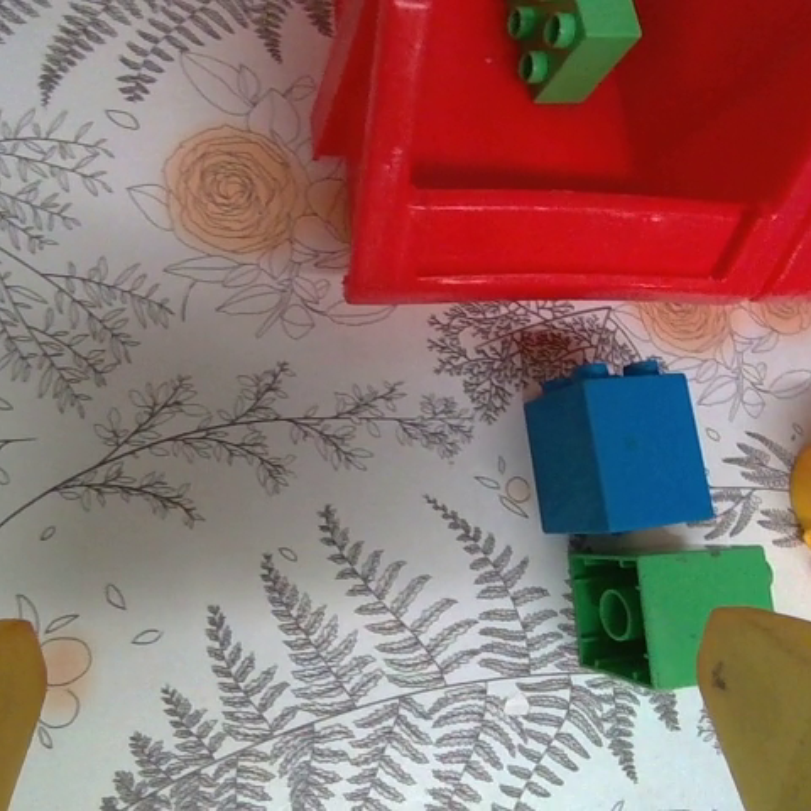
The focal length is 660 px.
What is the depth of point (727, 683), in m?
0.087
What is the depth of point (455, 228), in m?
0.152
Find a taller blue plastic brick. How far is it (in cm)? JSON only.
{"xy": [615, 446], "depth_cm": 16.4}
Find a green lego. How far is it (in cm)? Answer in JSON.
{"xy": [575, 41], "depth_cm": 19.1}
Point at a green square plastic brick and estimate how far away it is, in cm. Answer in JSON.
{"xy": [642, 607], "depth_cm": 16.2}
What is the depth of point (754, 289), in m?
0.183
